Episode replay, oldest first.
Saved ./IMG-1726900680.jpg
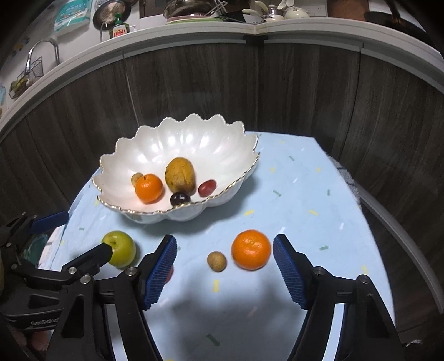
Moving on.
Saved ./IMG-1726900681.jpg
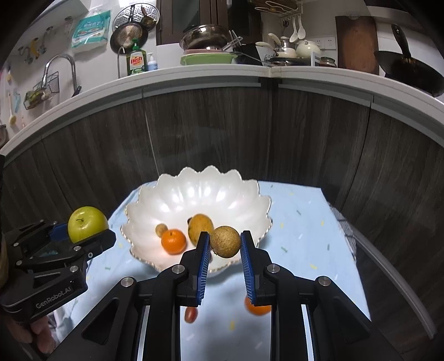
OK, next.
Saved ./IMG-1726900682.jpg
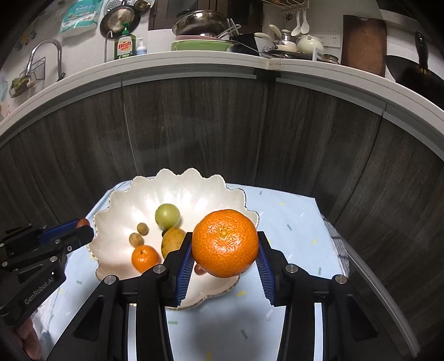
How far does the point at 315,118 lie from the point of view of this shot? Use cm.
Depth: 35.9 cm.
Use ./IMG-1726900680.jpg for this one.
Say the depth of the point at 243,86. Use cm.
Approximately 52.8 cm.
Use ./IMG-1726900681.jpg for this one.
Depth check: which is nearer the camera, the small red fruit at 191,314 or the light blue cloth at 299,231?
the small red fruit
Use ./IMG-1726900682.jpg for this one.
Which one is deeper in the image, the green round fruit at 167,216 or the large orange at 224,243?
The green round fruit sits farther back.
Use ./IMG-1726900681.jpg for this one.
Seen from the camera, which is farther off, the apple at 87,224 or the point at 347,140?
The point at 347,140, it's more distant.
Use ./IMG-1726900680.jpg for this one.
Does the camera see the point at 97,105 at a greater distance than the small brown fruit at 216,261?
Yes
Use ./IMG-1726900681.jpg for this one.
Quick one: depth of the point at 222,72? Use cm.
The point at 222,72 sits about 43.0 cm away.
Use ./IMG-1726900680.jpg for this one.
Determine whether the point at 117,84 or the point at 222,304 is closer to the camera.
The point at 222,304, by the look of it.
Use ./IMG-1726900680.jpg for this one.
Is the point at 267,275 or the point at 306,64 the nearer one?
Should be the point at 267,275.
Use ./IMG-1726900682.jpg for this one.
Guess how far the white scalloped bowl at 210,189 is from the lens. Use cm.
About 34.6 cm.
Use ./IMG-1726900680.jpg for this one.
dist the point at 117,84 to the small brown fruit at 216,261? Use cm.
Estimated: 51.3 cm.
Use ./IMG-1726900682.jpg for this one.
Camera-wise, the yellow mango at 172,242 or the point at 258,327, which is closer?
I'd say the point at 258,327.
